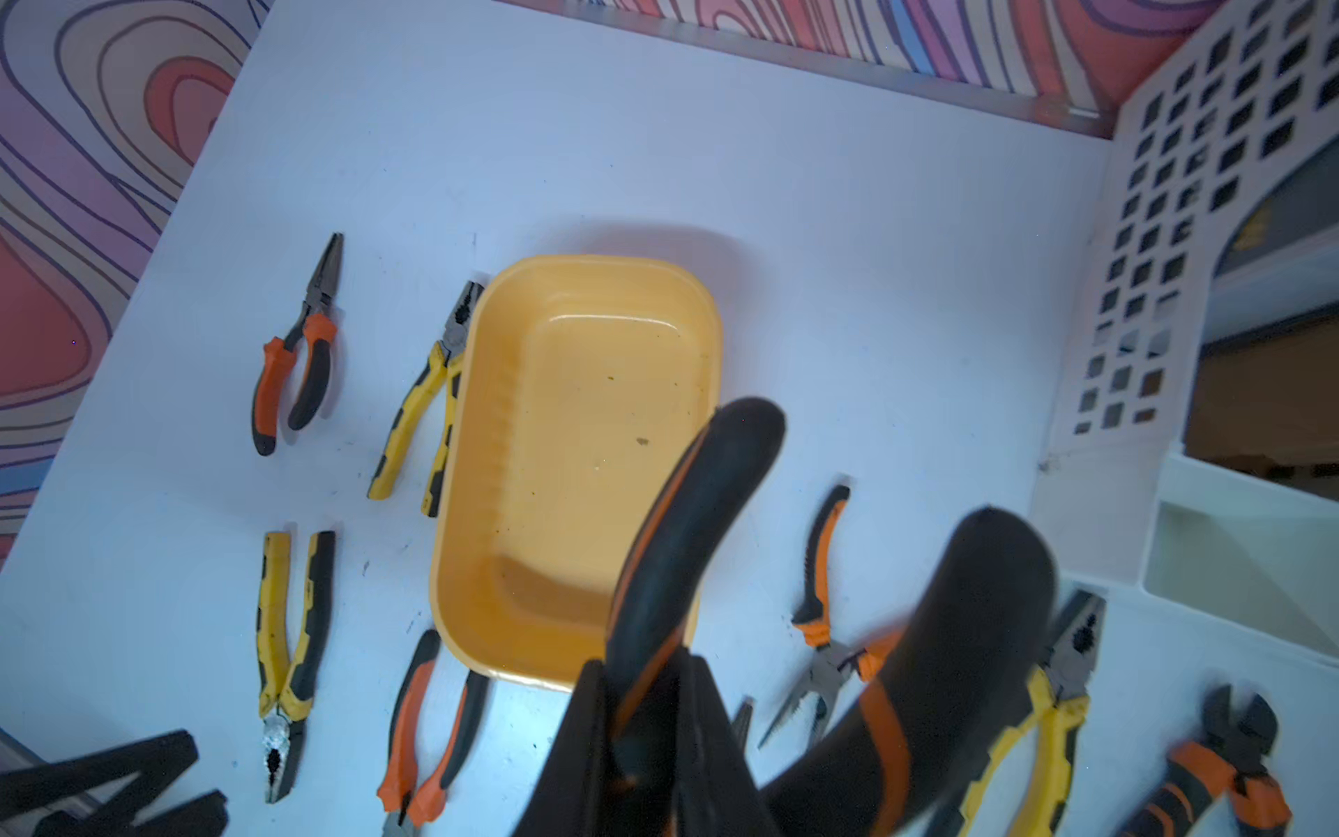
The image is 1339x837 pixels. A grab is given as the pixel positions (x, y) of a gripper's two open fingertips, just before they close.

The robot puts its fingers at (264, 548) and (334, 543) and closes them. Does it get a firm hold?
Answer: No

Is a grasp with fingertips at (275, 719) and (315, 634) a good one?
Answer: No

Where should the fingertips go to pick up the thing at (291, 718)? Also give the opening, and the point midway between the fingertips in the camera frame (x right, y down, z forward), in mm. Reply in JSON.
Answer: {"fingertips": [[248, 652], [349, 638]], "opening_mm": 86, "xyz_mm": [-271, 162, 358]}

